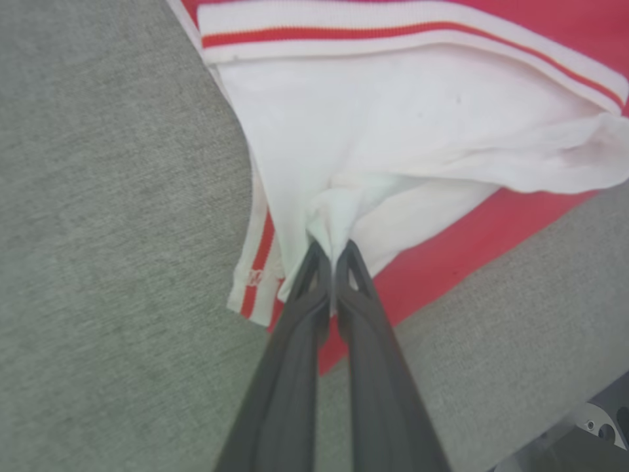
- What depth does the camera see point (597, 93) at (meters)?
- 0.128 m from the camera.
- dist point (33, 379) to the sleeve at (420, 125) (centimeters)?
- That's roughly 17.3 cm.
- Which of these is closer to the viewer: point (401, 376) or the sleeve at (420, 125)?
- Point (401, 376) sits closer.
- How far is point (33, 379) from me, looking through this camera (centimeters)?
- 11.9 cm or so.
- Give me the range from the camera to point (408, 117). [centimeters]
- About 12.7 cm.
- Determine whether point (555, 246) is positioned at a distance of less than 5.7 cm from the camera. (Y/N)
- N.
